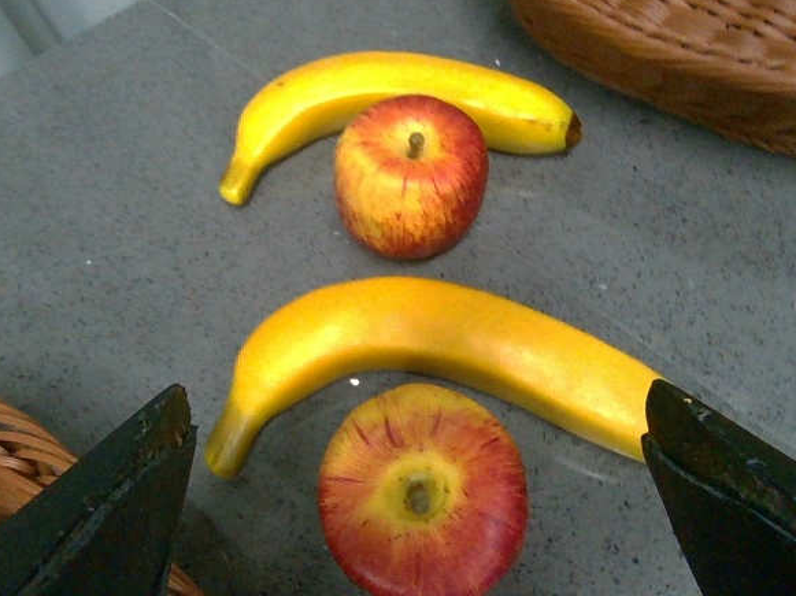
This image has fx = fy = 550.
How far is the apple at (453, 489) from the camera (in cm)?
16.7
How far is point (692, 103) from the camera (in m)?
0.28
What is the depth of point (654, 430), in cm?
9.5
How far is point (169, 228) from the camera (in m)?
0.30
